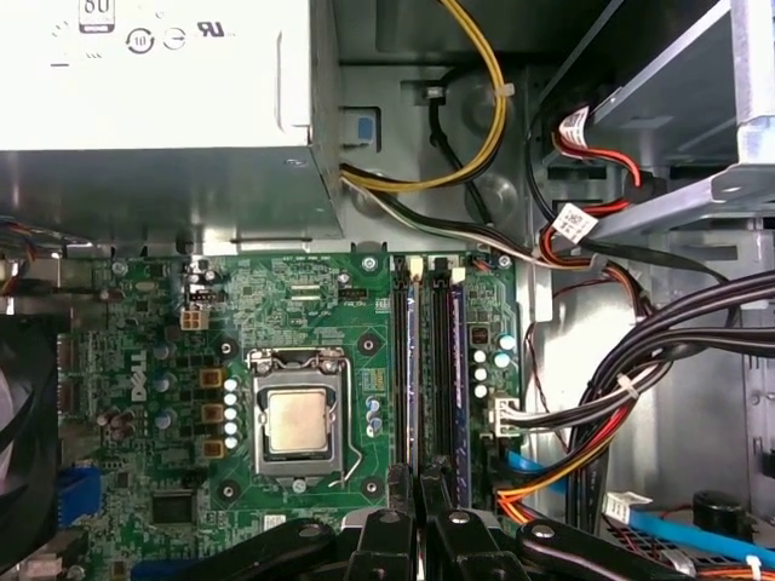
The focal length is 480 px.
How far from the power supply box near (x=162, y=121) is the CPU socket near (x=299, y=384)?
16.1 cm
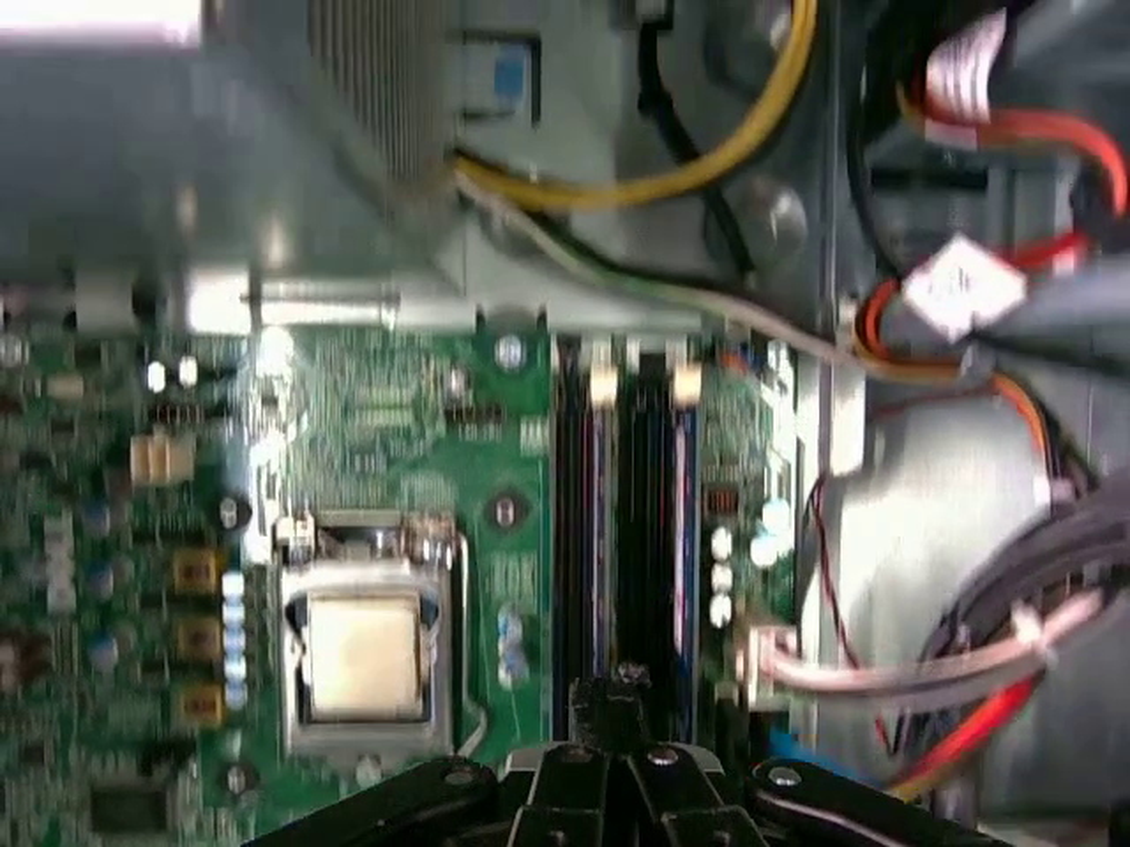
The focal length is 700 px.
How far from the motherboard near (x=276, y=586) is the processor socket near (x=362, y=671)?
3.3 cm
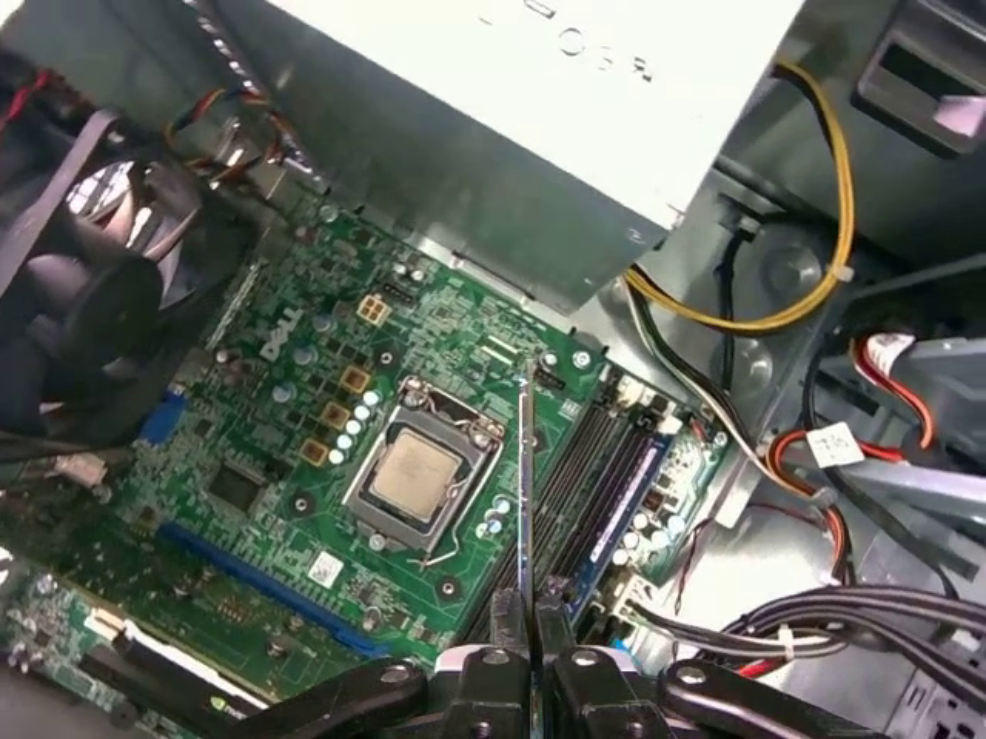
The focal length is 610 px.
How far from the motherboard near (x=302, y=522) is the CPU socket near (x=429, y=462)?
6.3 cm
